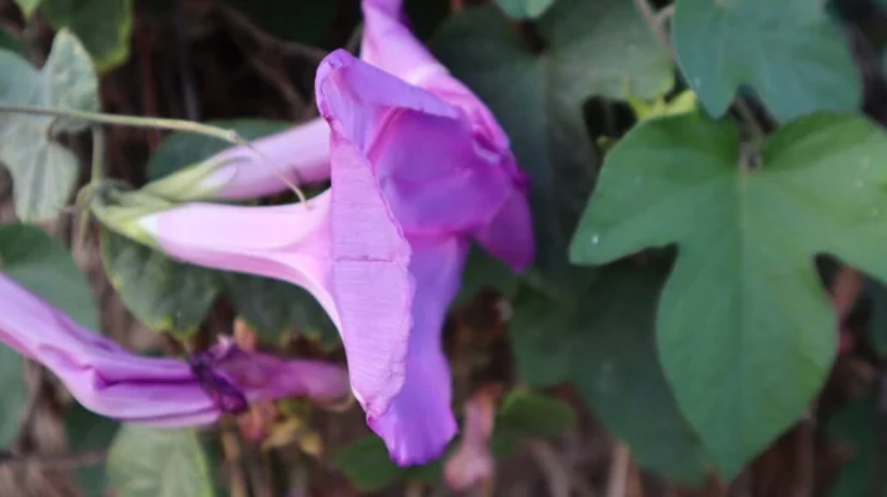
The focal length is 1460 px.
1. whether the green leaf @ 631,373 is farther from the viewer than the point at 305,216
yes
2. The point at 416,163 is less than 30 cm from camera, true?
yes
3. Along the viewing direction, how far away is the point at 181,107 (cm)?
roughly 34.5 cm
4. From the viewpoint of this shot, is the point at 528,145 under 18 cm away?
no
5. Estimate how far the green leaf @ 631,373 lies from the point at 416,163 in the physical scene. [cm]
roughly 10.9 cm
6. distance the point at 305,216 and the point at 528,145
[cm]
roughly 6.8 cm
